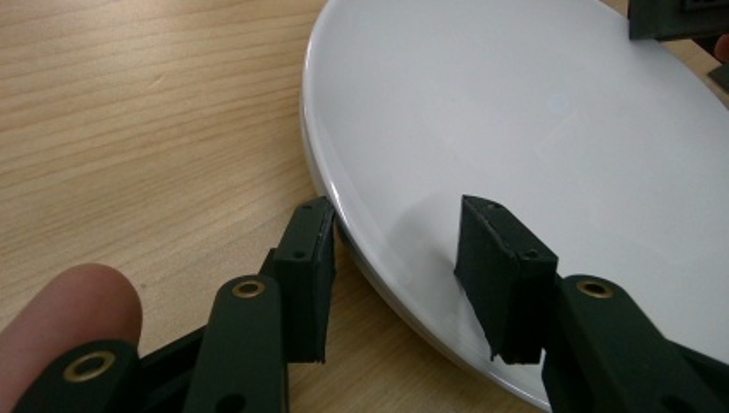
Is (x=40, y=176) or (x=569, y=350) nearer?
(x=569, y=350)

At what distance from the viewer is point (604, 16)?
19.1 cm

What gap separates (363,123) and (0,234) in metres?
0.106

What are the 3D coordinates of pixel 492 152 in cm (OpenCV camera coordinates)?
(5.2, -2.2, 15.3)

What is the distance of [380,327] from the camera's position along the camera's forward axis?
118mm

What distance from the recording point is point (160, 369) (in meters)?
0.061

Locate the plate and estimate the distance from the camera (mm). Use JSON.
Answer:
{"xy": [516, 129], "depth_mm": 165}

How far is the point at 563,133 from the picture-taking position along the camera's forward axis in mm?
171

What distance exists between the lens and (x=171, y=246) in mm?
111

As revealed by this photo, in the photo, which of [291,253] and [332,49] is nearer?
[291,253]

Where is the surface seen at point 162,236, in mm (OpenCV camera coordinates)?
(-61, 9, 111)

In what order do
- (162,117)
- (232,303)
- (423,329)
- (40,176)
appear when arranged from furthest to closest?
(162,117) → (40,176) → (423,329) → (232,303)

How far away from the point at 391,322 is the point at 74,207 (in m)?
0.101

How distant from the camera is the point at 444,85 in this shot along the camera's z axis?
0.161m

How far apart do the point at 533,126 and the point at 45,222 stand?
0.183 metres

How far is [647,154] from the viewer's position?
175 millimetres

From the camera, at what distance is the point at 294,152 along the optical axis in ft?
0.458
